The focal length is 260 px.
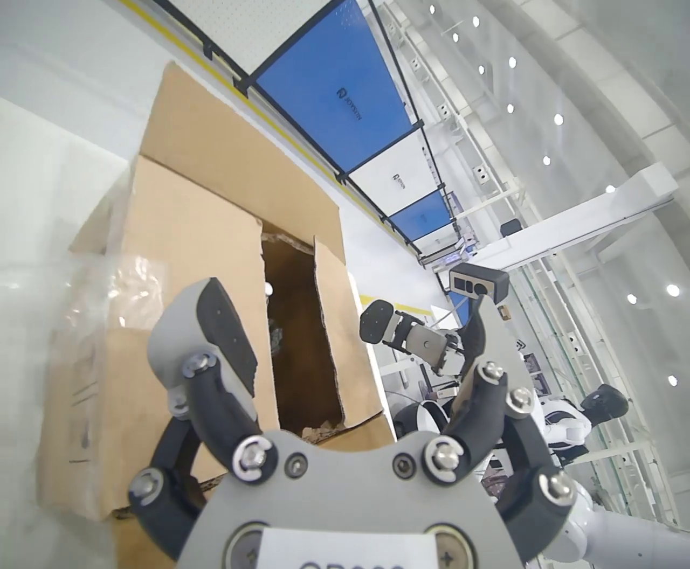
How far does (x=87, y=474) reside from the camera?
115 millimetres

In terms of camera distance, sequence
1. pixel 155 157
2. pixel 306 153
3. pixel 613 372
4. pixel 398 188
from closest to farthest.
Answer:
pixel 155 157 → pixel 306 153 → pixel 398 188 → pixel 613 372

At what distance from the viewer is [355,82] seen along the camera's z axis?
2.08 m

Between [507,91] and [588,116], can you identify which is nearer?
[588,116]

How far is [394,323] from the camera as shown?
13.34 inches

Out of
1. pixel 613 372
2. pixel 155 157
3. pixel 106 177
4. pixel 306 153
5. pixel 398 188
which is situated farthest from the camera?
pixel 613 372

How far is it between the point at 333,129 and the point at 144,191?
2.65 m

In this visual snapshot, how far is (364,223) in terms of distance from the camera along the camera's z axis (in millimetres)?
3286

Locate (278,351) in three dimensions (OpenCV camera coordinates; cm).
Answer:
(-12.2, 11.2, 43.2)

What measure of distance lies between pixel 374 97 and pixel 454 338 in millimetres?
2600

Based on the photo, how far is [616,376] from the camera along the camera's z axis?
6.53 metres

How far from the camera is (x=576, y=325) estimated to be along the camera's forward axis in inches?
276.25

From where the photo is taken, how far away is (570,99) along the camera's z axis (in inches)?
229.85

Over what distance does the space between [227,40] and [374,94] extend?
1212mm

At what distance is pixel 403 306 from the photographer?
11.225 feet

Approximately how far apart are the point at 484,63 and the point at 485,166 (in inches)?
127.55

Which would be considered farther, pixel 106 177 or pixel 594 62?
pixel 594 62

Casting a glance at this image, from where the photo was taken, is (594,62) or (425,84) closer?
(594,62)

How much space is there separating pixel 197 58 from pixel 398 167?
7.272 ft

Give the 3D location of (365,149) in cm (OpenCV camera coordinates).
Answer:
(15.2, -146.1, 275.6)

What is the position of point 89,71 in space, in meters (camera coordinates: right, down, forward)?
(-1.040, -0.845, 0.898)

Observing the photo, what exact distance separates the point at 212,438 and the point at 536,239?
24.602 feet

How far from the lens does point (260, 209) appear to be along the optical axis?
290 millimetres
